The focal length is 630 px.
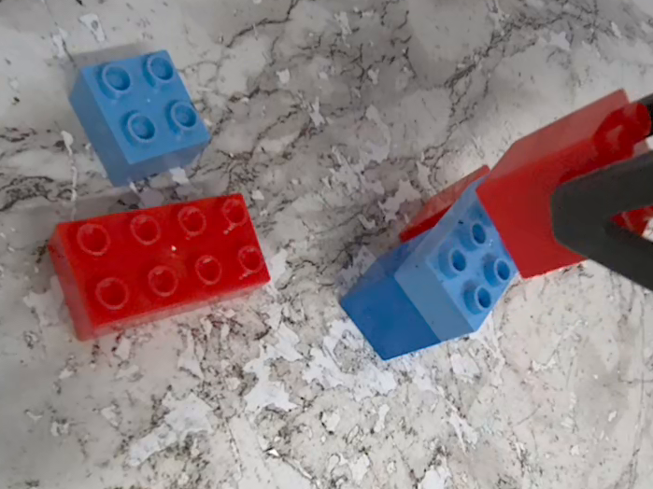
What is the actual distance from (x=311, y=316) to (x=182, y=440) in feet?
0.233

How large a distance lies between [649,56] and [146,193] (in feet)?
1.354

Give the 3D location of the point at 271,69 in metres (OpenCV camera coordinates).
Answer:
(-0.022, -0.067, 0.285)

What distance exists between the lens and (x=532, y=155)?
174 millimetres

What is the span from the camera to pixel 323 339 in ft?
0.846

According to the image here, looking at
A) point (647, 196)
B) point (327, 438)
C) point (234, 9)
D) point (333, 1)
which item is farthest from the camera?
point (333, 1)

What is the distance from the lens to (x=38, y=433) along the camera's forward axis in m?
0.194

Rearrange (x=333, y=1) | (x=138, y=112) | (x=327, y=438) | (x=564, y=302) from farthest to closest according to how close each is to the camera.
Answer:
1. (x=564, y=302)
2. (x=333, y=1)
3. (x=327, y=438)
4. (x=138, y=112)

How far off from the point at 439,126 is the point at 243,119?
4.39 inches

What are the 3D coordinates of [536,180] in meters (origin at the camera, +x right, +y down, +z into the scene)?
(0.057, -0.015, 0.171)

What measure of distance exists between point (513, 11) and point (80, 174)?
28.1 centimetres

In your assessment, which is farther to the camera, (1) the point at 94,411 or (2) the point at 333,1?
(2) the point at 333,1

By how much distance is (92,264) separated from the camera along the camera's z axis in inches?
7.79

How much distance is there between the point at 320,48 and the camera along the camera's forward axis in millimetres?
303

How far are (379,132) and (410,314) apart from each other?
0.102 metres

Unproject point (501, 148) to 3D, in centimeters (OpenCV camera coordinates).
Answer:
(9.8, -4.7, 35.5)

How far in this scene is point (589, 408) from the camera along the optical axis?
337 mm

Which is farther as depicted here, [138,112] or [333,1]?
[333,1]

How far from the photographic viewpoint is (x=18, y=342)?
0.200 m

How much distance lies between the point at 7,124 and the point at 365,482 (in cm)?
17.6

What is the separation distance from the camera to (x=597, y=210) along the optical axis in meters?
0.151

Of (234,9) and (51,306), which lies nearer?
(51,306)

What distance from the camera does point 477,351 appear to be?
30.3cm
